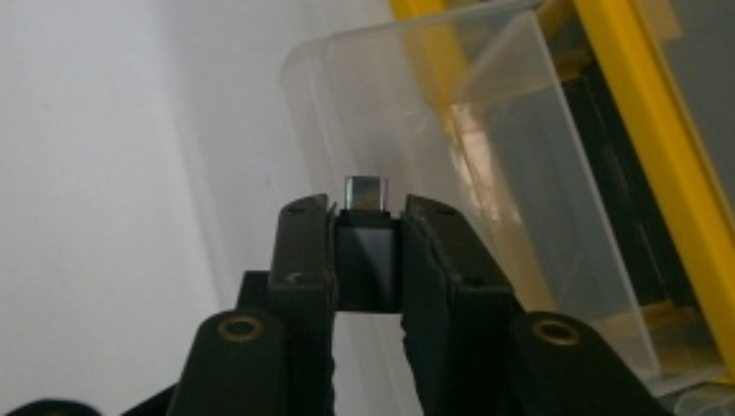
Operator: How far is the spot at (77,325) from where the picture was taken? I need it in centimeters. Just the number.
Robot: 22.1
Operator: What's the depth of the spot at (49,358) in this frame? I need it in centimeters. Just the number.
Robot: 21.7
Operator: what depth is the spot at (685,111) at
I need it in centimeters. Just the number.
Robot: 15.4
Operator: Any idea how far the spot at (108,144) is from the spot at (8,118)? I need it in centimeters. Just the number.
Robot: 4.5
